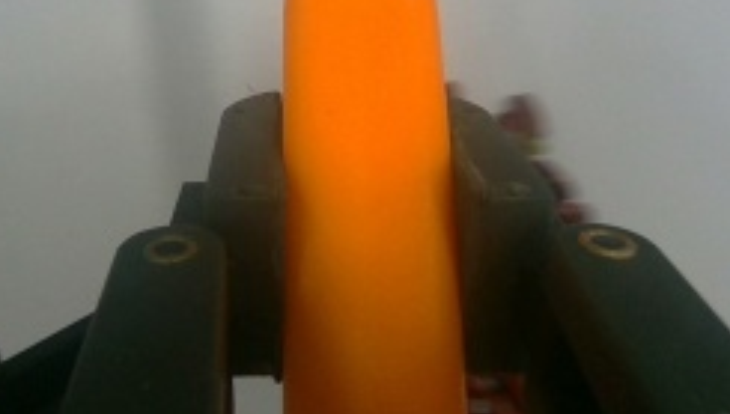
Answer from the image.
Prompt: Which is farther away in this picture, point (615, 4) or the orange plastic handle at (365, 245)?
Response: Point (615, 4) is more distant.

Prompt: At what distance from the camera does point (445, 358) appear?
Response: Depth: 7.9 centimeters.

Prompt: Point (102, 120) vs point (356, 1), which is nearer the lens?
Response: Point (356, 1) is in front.

